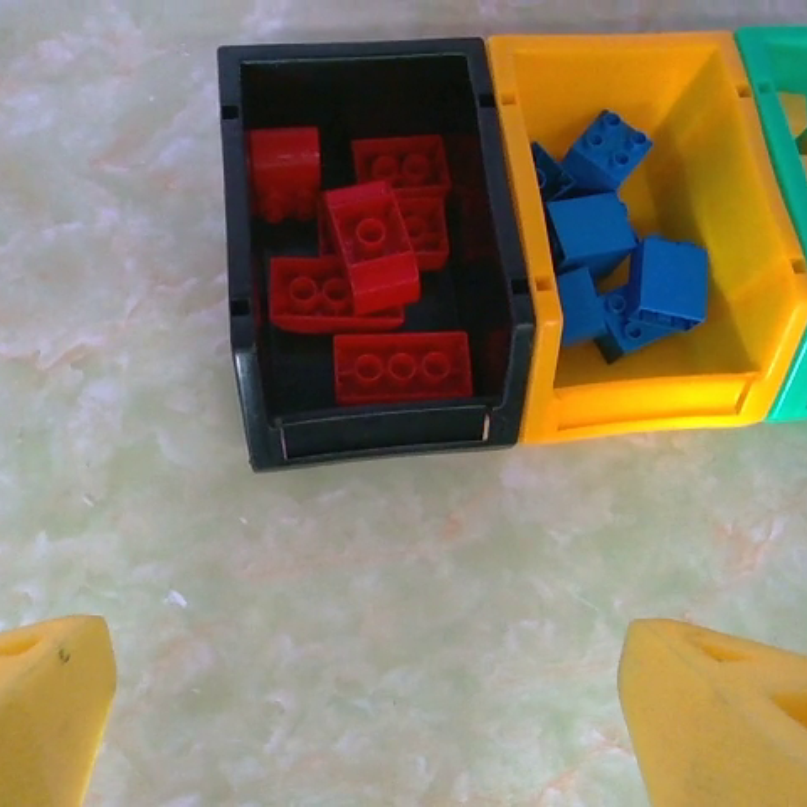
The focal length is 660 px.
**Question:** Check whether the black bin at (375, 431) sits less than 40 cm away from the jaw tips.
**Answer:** yes

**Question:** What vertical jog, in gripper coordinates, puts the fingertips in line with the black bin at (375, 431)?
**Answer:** 7.9 cm down

